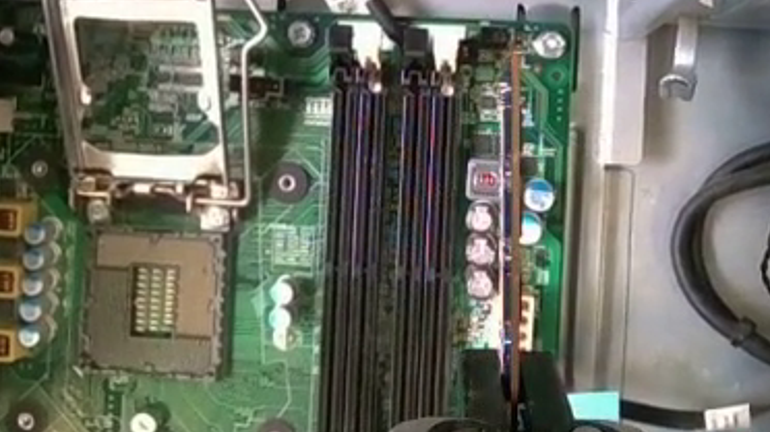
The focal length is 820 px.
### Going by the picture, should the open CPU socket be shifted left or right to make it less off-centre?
right

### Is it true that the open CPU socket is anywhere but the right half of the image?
yes

